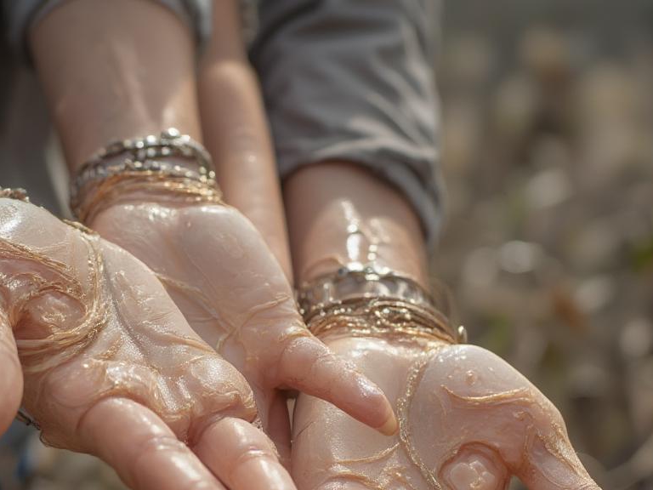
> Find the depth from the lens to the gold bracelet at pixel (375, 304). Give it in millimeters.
560 millimetres
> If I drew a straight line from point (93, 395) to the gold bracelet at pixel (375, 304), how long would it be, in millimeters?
130 millimetres
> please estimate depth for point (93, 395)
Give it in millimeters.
481 millimetres
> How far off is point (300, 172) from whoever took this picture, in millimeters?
608 millimetres
